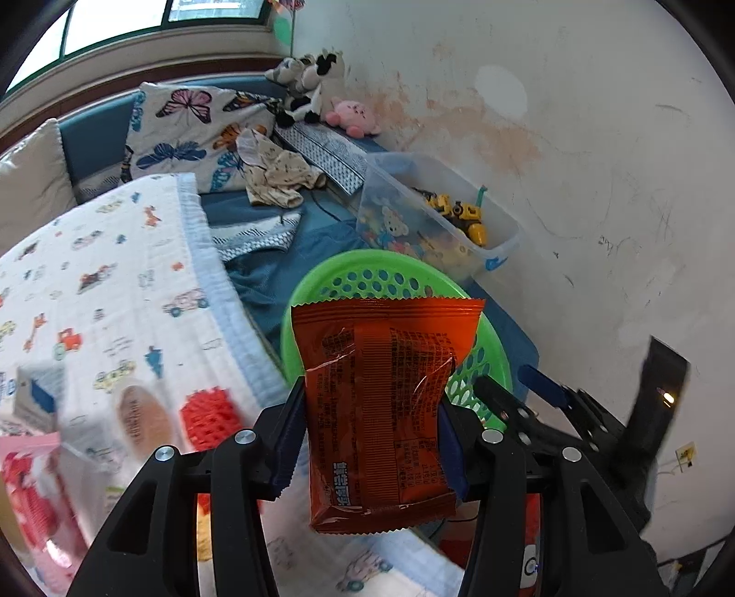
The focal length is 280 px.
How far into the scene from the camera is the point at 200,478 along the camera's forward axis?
0.06 metres

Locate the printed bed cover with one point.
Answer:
[115,276]

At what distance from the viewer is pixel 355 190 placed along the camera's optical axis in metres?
0.82

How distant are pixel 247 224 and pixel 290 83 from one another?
2.406 feet

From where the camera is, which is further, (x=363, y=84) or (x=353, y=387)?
(x=363, y=84)

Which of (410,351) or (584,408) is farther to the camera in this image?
(584,408)

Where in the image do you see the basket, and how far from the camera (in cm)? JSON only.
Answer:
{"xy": [322, 280], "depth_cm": 28.2}

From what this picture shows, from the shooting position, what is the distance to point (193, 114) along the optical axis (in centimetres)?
66.0

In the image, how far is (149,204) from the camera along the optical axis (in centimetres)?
29.3

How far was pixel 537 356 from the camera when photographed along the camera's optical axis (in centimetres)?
79.5

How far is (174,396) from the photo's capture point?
0.18 m

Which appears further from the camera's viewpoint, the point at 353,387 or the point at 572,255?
the point at 572,255

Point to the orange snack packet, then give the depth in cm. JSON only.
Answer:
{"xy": [384, 413], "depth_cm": 9.8}

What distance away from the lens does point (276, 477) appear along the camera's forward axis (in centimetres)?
6.5

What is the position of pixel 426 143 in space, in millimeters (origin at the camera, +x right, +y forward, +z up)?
(208, 831, 582)

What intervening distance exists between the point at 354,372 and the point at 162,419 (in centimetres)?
17.1

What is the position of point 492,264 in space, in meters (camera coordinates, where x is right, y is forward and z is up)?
(0.308, 0.639, 0.119)

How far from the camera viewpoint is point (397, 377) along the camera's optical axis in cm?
10.1

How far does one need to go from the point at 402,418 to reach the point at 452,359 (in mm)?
29

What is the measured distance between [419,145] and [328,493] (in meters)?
1.03
